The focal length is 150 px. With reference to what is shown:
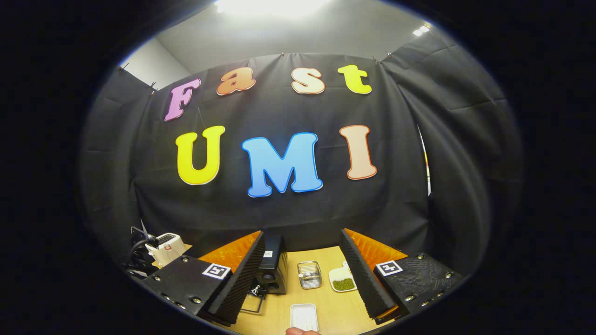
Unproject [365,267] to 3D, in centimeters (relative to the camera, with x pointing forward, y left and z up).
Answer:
(6.8, -4.1, -6.9)

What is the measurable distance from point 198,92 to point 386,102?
3.591 ft

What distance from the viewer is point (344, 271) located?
41.5 cm

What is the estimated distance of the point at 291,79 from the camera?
0.656 meters

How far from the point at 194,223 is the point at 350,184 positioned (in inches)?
32.66

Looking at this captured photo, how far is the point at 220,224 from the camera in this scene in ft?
2.023

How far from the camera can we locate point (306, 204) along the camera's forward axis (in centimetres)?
64.9

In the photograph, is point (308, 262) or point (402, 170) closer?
point (308, 262)

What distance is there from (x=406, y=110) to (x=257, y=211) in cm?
100.7

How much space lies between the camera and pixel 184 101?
23.31 inches

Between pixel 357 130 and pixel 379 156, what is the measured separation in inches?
7.21

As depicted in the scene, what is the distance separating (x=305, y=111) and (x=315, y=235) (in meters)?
0.671

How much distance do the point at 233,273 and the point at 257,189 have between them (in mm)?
595

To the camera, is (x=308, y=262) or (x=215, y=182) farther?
(x=215, y=182)

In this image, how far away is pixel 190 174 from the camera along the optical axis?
1.946 feet

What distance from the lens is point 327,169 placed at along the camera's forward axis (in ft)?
2.152

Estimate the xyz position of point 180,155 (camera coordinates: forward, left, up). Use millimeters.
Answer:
(584, 610, 89)

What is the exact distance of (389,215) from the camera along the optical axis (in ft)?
2.116

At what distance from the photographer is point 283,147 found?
2.119 feet

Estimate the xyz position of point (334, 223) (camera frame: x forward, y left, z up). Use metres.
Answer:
(0.652, -0.167, -0.280)
